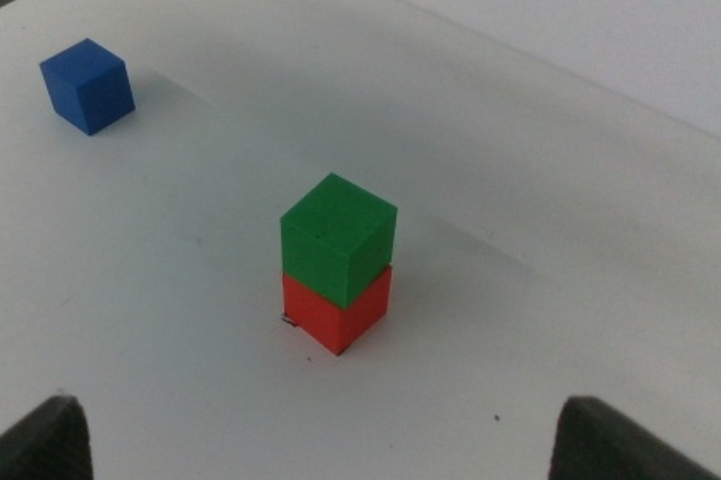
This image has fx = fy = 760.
(1) An instruction says 'move ___ from the green cube at (337, 228) to reach the blue cube at (84, 72)' in the camera's view. Which word would make it wrong, right or left?
Solution: right
(2) Is there more horizontal room between the blue cube at (84, 72) and the left edge of the photo than between it and the right edge?
Solution: no
